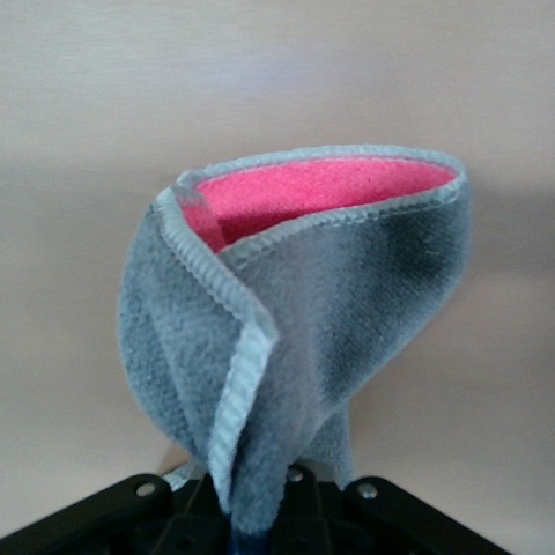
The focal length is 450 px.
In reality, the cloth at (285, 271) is 9.4 cm wide.
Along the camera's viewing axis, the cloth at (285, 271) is 12.5 cm out.
